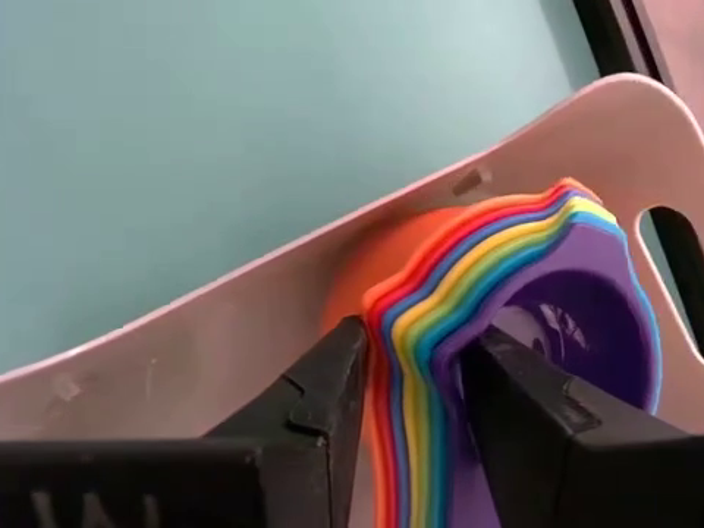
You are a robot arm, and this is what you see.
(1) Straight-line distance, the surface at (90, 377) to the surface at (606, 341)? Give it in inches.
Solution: ~5.6 in
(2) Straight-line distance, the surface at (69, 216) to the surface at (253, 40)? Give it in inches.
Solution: ~3.4 in
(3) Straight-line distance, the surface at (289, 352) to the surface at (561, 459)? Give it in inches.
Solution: ~4.4 in
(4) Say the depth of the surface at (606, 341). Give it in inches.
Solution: 4.5 in from the camera.
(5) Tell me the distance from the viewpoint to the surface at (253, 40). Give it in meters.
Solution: 0.177 m from the camera.
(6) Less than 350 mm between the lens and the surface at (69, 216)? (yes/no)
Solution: Yes.
